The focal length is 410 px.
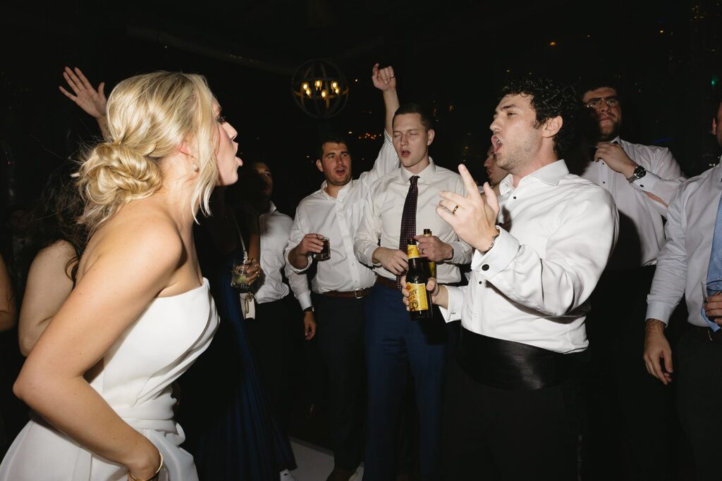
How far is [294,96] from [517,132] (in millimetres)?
3701

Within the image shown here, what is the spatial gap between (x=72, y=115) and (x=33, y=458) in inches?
187

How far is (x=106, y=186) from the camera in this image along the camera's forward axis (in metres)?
1.20

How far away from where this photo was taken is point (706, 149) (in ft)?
12.1

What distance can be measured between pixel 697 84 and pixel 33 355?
16.6ft

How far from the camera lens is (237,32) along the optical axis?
270 inches

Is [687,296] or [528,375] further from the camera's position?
[687,296]

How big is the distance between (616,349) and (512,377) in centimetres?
139

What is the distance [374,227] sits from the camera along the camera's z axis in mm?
2877

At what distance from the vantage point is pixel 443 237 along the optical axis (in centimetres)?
263

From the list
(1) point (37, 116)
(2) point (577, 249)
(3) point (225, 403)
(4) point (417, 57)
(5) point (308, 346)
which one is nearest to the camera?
(2) point (577, 249)

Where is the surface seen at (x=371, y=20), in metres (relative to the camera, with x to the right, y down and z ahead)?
(0.18, -3.54, 6.52)

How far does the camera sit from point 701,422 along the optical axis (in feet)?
5.70

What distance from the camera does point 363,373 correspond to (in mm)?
4480

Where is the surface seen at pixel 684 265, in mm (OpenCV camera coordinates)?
(1645, 129, 2070)

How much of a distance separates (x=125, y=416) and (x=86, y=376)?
158 mm

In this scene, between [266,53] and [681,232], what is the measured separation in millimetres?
7294

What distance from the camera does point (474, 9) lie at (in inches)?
229

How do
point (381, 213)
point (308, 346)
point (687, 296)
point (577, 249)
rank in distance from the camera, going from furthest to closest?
point (308, 346), point (381, 213), point (687, 296), point (577, 249)

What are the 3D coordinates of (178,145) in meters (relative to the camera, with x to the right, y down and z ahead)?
(-0.56, -0.29, 1.25)

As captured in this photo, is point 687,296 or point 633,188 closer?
point 687,296

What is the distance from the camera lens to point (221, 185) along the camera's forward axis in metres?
1.45

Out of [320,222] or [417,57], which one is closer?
[320,222]
